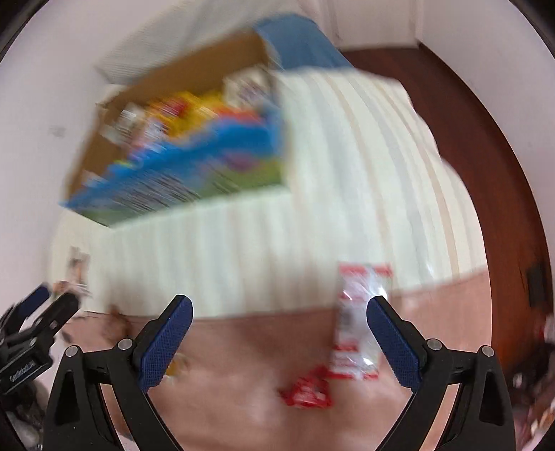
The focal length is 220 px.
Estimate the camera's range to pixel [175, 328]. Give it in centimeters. 8.4 centimeters
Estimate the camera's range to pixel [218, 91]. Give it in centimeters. 35.0 centimeters
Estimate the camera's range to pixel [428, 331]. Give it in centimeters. 19.6 centimeters
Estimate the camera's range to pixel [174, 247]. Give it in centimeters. 28.2 centimeters
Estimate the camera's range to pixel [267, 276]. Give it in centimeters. 25.5 centimeters
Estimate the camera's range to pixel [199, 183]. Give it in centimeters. 22.7 centimeters
